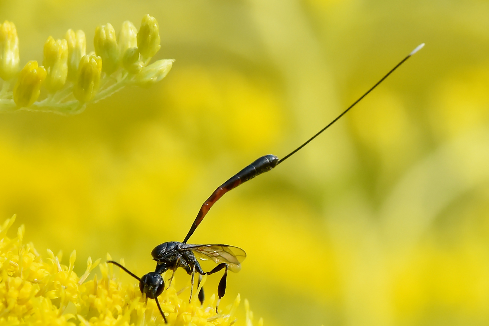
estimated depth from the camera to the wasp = 65 mm
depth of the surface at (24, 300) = 54 mm
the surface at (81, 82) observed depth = 57 mm
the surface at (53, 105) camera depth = 57 mm
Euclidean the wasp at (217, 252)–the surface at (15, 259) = 15 mm
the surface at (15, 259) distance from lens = 56 mm
